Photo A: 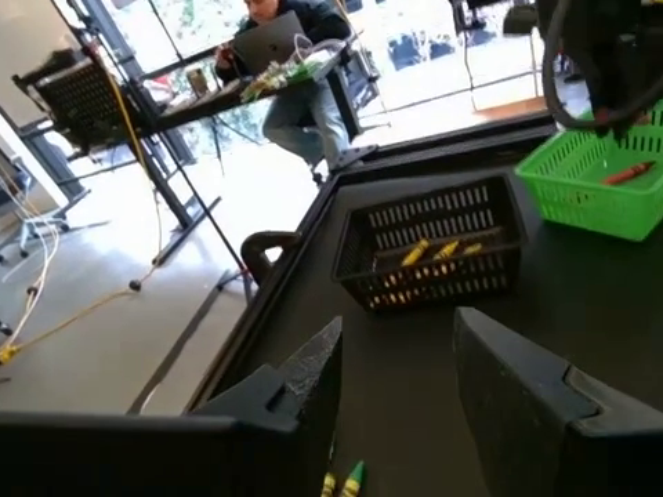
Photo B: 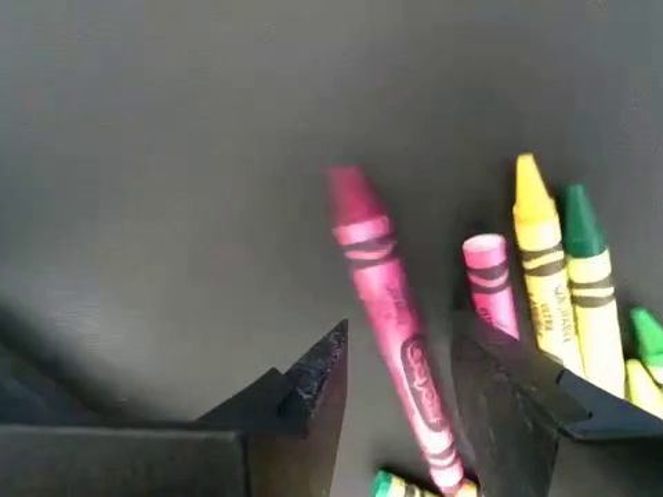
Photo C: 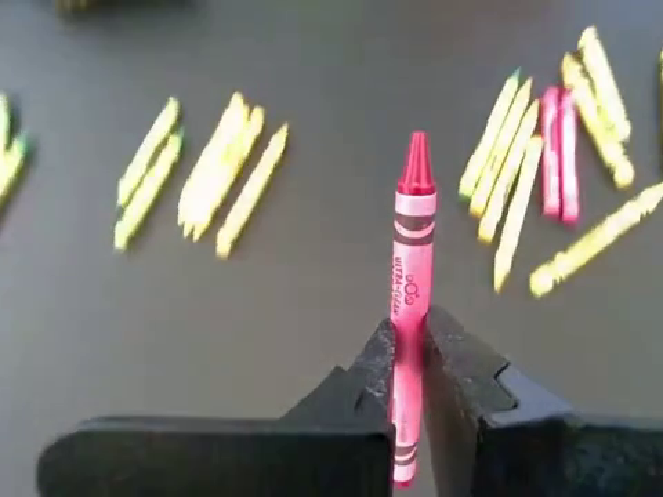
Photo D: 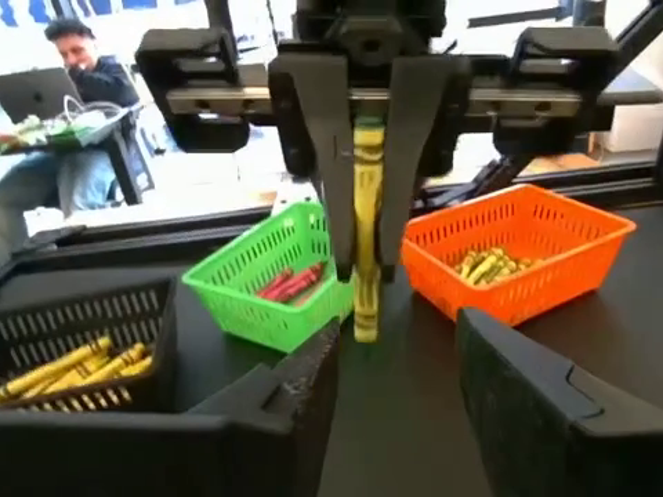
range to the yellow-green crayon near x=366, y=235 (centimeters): 15
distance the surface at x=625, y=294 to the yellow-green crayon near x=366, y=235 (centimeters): 29
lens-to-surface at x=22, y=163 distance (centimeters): 214
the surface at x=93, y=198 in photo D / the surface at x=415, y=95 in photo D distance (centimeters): 226
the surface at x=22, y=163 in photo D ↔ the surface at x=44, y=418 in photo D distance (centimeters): 258
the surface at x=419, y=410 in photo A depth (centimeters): 30
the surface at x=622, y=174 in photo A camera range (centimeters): 40
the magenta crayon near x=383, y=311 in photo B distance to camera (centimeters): 10
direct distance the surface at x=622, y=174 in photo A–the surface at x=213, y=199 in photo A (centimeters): 292
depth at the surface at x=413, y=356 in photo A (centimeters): 34
